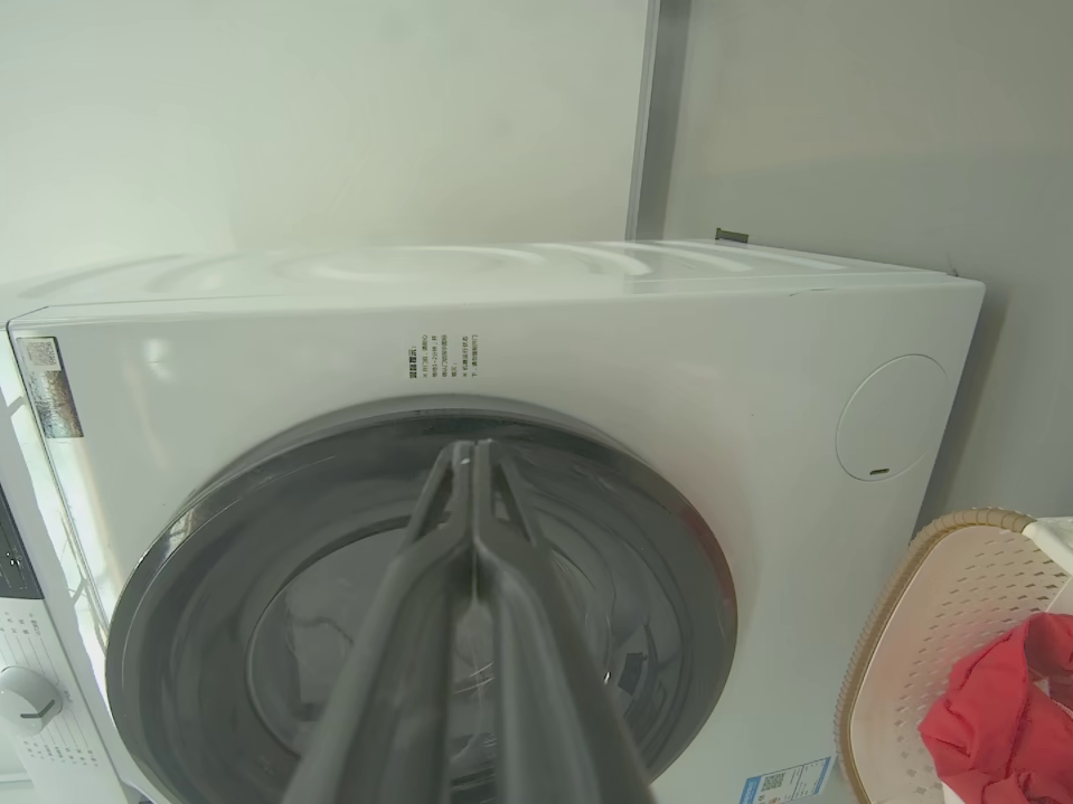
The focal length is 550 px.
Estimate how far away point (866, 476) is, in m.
0.451
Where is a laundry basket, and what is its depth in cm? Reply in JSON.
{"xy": [1003, 565], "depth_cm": 34.9}
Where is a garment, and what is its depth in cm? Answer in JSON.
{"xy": [1003, 732], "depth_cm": 36.1}
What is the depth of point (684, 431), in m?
0.410
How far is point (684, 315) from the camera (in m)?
0.380
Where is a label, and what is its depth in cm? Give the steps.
Pixel: (445, 352)
Edge pixels: (406, 356), (478, 356)
Size in the image = 478 - 406 = 72 px
Actual size ~ 4.7 cm
Depth = focal length * actual size / size in the image = 550 * 4.7 / 72 = 35.9 cm
